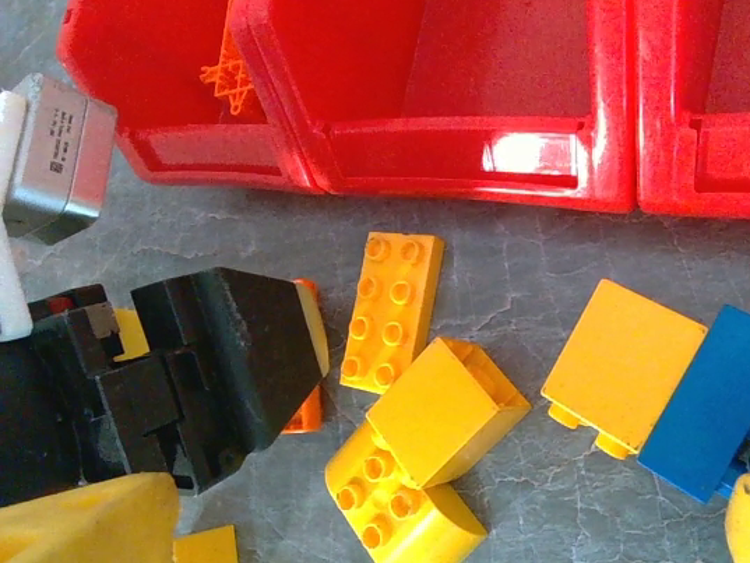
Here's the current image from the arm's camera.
Question: If a robot sorting these two by position mixed up its rule and ordered them right-to-left instead of left-to-right, which comes first, the blue brick near (743, 356) or the yellow brick near (401, 264)?
a: the yellow brick
b: the blue brick
Answer: b: the blue brick

Question: Scanning the image like a line of English text, which would you come to first, the yellow brick near (401, 264) or the blue brick near (743, 356)?
a: the blue brick
b: the yellow brick
Answer: b: the yellow brick

